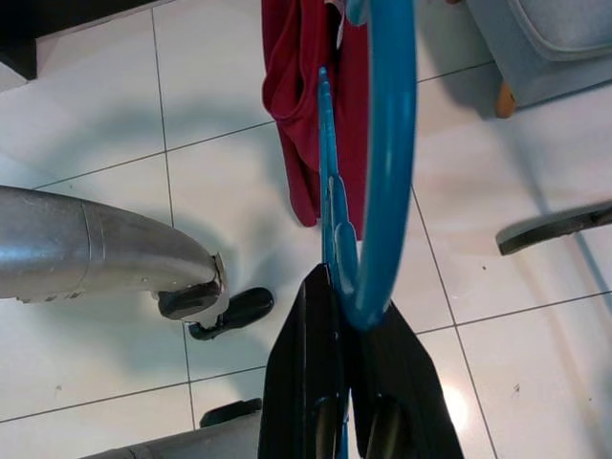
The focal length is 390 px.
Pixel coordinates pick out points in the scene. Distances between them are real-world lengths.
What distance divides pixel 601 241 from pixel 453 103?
432 millimetres

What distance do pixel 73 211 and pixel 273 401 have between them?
33.9 centimetres

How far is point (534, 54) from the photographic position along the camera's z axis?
60.3 centimetres

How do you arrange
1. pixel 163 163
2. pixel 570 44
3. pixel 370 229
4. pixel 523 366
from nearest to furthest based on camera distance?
pixel 370 229, pixel 570 44, pixel 523 366, pixel 163 163

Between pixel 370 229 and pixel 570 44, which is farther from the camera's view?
pixel 570 44

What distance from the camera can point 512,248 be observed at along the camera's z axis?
756mm

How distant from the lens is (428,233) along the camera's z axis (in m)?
0.841

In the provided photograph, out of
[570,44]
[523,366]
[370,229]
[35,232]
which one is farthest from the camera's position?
[523,366]

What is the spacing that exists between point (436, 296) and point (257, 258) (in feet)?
1.314

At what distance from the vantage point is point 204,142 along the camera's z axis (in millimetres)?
1009

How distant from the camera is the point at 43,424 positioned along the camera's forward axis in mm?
866

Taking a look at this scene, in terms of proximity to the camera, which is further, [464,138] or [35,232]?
[464,138]

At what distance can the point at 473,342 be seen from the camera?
2.533 ft

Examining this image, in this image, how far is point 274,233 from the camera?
35.57 inches

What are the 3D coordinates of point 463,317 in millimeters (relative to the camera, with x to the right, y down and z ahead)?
(323, 192, 785)

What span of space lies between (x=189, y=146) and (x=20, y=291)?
2.449 ft

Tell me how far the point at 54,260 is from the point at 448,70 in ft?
3.076

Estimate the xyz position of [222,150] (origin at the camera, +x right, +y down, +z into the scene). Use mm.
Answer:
(-211, -188, 994)

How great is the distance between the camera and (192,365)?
2.773 feet

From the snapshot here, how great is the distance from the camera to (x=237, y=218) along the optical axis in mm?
934

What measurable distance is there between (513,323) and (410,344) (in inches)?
32.29

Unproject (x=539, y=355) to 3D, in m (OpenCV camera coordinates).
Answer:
(0.459, 0.256, 0.749)

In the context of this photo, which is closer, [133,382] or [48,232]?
[48,232]
